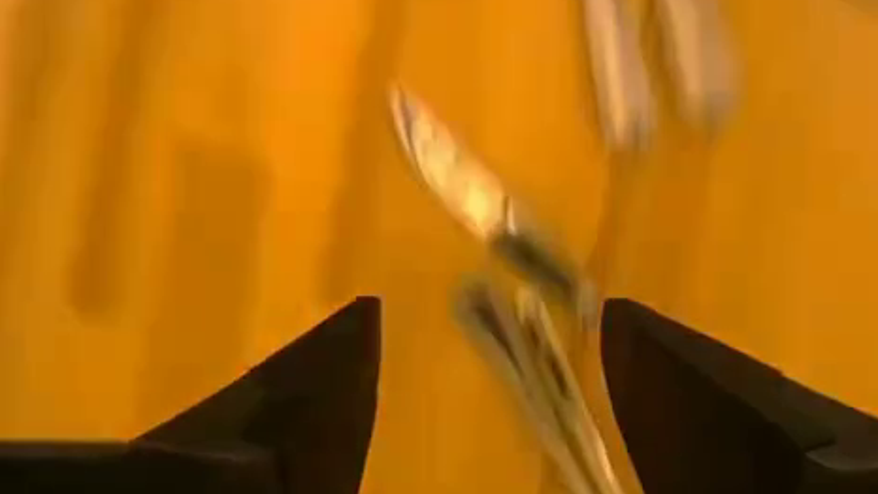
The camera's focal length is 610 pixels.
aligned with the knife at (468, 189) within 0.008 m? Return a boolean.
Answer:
False
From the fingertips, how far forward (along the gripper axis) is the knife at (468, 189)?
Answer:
14.4 cm.
